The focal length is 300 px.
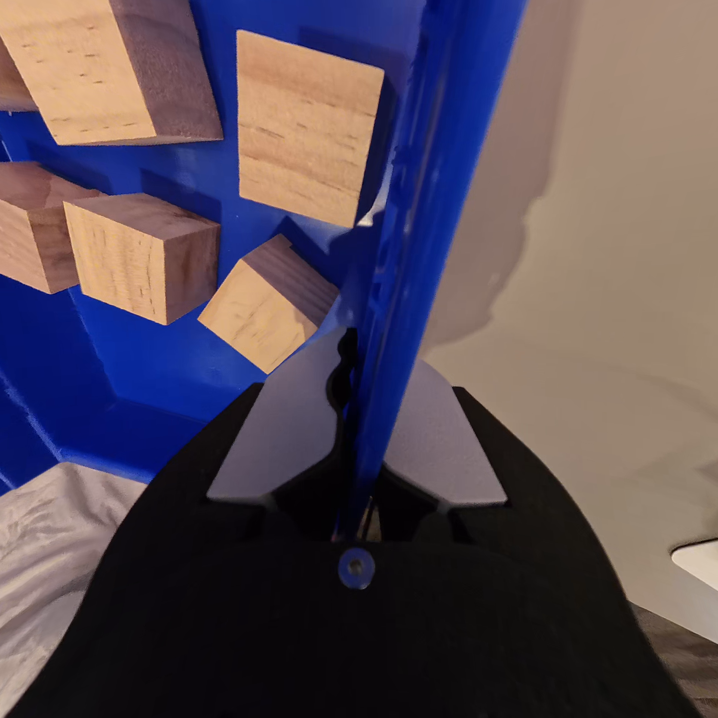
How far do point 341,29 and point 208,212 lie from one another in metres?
0.09

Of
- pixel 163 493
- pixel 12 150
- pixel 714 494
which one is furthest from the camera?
pixel 714 494

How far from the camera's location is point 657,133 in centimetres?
15.7

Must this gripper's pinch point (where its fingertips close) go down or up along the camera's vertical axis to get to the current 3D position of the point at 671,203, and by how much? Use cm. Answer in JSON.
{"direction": "up", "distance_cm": 7.9}

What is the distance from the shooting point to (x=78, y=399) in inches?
8.27

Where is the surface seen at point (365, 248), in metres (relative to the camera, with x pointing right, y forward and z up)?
(0.003, 0.136, 0.050)

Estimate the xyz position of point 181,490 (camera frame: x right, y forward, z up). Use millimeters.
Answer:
(-37, 63, -28)

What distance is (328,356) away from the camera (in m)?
0.11

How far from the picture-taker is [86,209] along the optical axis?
11.1 centimetres

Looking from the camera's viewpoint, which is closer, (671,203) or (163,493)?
(163,493)

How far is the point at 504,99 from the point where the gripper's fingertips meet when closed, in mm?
157

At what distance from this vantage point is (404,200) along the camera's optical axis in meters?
0.07

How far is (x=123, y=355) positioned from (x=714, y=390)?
1.408 feet

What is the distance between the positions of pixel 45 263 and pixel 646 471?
1.651 feet

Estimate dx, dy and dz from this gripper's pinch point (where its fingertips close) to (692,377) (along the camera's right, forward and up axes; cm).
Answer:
(24.6, 8.0, -2.3)

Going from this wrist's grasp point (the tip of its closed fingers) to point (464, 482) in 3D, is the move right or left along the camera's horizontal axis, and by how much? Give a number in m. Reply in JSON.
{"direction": "right", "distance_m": 0.024}

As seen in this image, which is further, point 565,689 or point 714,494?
point 714,494

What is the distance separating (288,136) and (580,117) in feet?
0.56

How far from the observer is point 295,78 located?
8.2cm

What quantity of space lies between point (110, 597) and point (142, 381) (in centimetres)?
21.4

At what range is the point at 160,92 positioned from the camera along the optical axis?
0.305 ft

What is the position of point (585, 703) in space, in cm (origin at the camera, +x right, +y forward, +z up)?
(2.8, 3.7, -4.2)

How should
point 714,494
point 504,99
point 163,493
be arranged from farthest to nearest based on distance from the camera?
point 714,494, point 504,99, point 163,493

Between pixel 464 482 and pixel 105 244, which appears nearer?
pixel 464 482

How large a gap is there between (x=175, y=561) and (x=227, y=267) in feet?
0.43

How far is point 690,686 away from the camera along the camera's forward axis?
1.85 m

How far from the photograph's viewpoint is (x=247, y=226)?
0.455ft
